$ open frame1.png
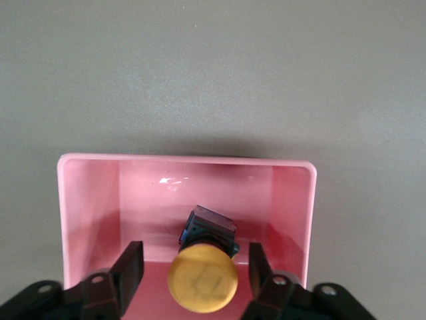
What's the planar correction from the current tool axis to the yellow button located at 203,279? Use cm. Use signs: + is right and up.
(0.4, -0.1)
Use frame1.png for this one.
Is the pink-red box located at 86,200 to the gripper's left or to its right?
left
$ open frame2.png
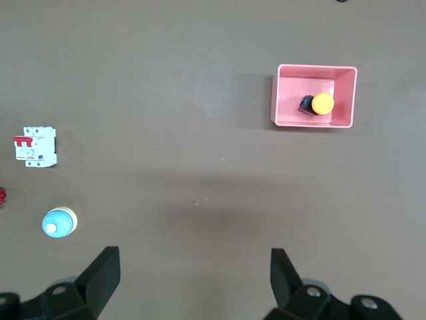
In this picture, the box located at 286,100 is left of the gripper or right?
right
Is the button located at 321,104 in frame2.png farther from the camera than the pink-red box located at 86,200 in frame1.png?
Yes.
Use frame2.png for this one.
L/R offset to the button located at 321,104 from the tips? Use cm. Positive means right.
20.3
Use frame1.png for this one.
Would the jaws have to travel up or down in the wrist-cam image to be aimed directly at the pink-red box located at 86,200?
up
